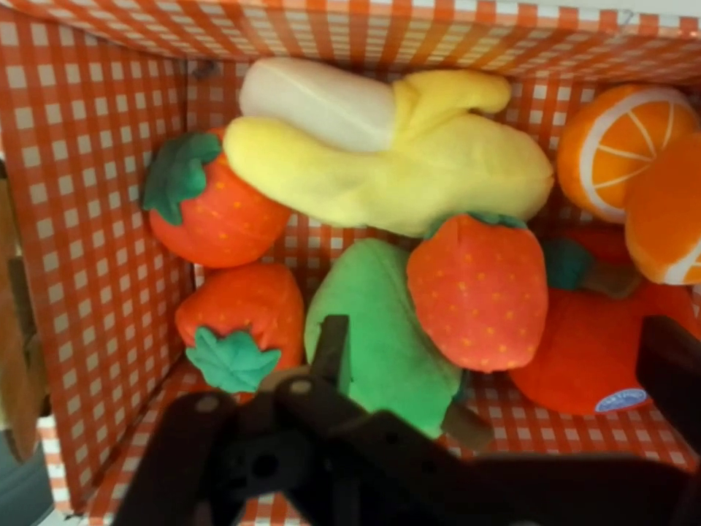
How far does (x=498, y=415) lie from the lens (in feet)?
0.768

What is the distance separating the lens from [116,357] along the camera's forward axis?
21.0 centimetres

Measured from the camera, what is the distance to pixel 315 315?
22.3 centimetres

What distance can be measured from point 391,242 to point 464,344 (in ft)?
0.244

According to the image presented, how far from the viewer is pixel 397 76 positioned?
8.50 inches

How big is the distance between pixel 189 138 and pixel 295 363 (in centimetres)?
9.9

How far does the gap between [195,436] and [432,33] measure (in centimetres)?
11.7

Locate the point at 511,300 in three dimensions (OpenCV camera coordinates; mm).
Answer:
(53, 12, 174)

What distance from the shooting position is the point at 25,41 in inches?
5.91

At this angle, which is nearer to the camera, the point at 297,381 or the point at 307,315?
the point at 297,381

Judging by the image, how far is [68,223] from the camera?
176mm

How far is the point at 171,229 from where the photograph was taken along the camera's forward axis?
7.87 inches

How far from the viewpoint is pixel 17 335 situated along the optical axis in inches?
6.00

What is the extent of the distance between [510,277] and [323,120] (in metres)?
0.082

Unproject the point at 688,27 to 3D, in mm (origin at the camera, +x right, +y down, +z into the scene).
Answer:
(87, -61, 132)

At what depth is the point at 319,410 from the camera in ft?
0.353

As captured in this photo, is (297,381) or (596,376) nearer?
(297,381)

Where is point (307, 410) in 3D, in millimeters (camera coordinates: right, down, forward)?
(-8, 30, 108)

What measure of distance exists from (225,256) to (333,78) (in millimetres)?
77

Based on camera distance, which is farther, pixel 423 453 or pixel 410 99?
pixel 410 99

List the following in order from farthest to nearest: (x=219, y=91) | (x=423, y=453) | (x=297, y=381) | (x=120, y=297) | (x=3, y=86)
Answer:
(x=219, y=91) > (x=120, y=297) > (x=3, y=86) > (x=297, y=381) > (x=423, y=453)

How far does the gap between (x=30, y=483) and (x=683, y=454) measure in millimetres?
326

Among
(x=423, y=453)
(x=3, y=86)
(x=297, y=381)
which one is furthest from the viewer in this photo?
(x=3, y=86)
